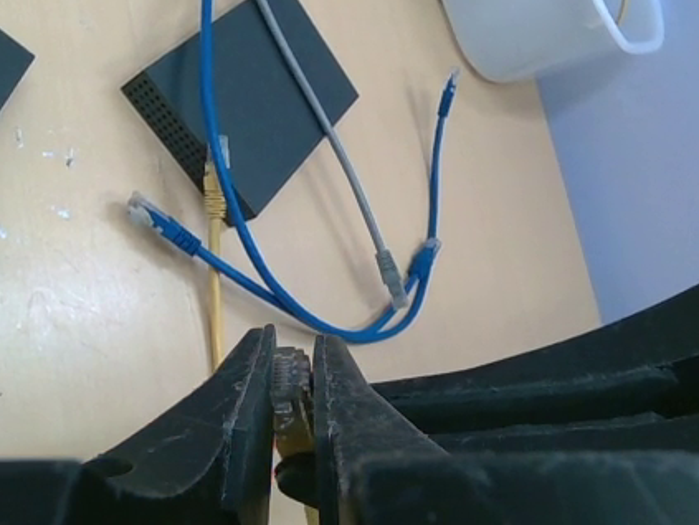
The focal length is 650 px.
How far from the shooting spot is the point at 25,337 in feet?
0.897

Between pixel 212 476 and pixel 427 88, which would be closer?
pixel 212 476

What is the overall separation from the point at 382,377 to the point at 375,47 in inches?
10.97

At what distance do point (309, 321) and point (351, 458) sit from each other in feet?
1.007

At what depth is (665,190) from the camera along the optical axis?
0.769m

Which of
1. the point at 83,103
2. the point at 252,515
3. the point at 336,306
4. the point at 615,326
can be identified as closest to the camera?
the point at 252,515

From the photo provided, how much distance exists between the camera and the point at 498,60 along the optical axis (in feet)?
2.147

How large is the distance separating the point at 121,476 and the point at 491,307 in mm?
548

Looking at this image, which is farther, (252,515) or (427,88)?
(427,88)

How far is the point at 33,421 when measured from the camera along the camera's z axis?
267 millimetres

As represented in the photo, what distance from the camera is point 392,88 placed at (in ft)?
1.807

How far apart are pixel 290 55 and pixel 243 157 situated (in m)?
0.087

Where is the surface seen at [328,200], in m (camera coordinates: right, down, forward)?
(-0.015, -0.043, 0.452)

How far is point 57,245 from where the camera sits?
29.4 cm

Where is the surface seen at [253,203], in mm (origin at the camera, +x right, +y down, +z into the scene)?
(-54, -33, 362)

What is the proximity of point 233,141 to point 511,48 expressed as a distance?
14.97 inches

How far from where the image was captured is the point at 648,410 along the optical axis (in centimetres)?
13.4

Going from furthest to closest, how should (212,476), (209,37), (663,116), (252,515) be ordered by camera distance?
(663,116)
(209,37)
(252,515)
(212,476)

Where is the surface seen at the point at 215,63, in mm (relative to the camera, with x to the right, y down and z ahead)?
(-76, -113, 366)

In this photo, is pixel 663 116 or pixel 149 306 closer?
pixel 149 306

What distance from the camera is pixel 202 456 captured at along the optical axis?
0.251ft

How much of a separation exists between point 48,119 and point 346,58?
0.264m

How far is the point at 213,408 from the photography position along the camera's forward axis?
0.312 feet
